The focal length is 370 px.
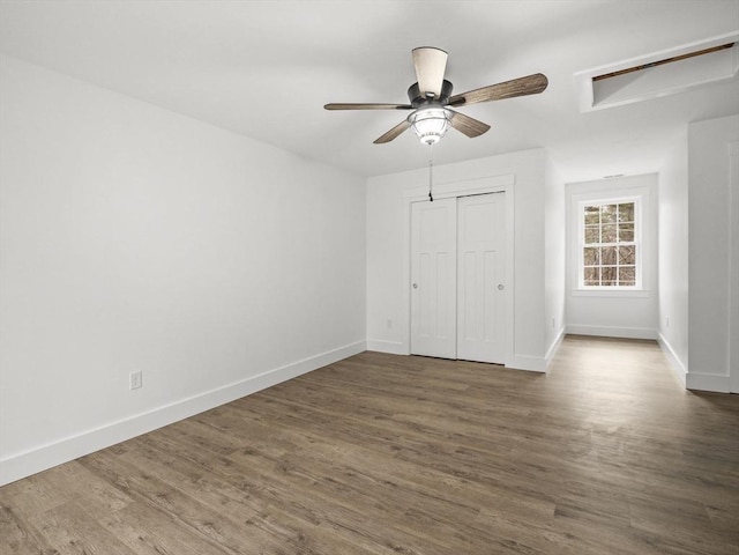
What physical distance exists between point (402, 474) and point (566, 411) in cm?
175

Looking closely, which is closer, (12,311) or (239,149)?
(12,311)

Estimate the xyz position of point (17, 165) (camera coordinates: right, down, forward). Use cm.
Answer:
(-213, -67, 225)

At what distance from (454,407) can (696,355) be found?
8.42ft

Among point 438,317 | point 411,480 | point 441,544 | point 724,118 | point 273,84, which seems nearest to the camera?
point 441,544

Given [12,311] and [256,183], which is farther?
[256,183]

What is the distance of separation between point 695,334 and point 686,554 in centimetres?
293

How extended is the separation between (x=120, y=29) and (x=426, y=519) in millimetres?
3016

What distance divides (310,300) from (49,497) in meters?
2.82

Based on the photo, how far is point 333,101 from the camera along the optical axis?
292 cm

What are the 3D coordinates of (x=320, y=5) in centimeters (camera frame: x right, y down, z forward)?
(-25, -136, 185)

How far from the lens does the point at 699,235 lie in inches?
144

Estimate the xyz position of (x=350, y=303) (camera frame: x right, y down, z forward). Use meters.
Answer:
(-0.27, 0.36, 5.20)

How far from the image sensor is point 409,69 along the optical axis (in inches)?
95.9

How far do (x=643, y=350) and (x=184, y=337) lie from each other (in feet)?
19.4

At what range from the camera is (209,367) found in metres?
3.33

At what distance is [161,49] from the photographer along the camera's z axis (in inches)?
87.4

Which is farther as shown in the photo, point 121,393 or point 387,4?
point 121,393

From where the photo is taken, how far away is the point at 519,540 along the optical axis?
1645 millimetres

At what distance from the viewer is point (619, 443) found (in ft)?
8.32

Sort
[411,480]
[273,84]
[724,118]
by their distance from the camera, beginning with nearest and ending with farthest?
[411,480] < [273,84] < [724,118]

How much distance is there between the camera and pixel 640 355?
503 centimetres

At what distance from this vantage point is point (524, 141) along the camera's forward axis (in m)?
4.01
